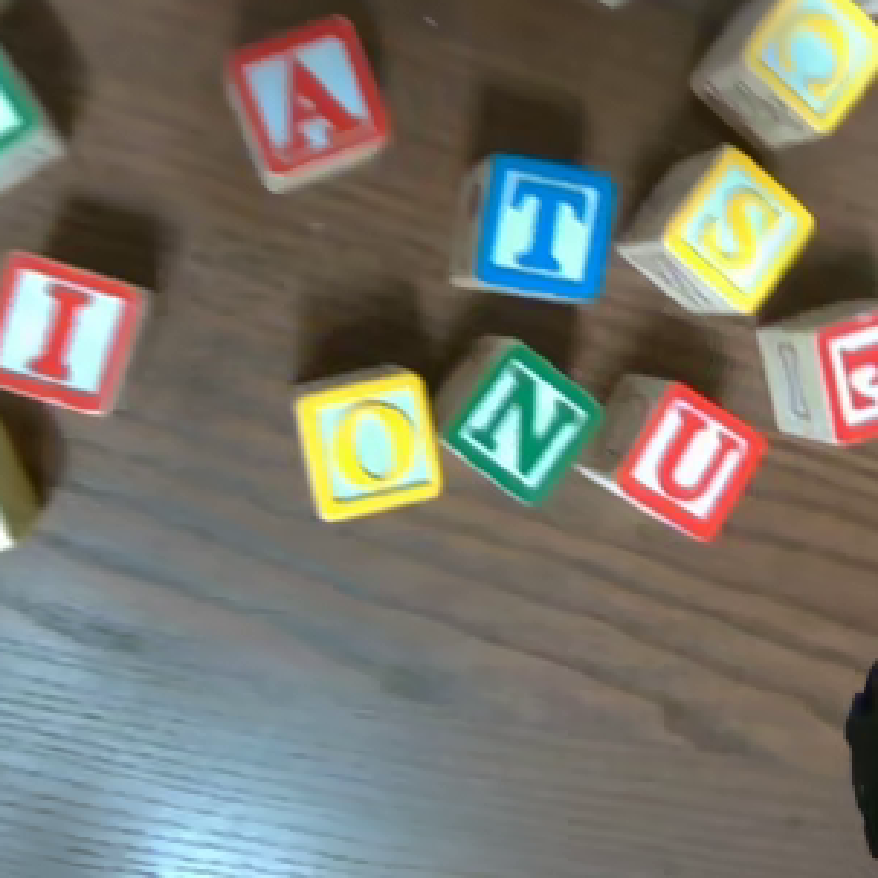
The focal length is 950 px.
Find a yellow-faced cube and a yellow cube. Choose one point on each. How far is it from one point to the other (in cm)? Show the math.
Yellow-faced cube: pixel (792, 62), depth ≈ 22.5 cm
Yellow cube: pixel (722, 230), depth ≈ 22.6 cm
Offset across the image ≈ 4.4 cm
Depth offset = 22.6 - 22.5 = 0.1 cm
Distance = √(offset across the image² + depth offset²) = √(4.4² + 0.1²) = 4.4 cm
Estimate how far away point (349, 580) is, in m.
0.250
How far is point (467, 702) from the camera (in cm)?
25.7
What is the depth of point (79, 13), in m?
0.229
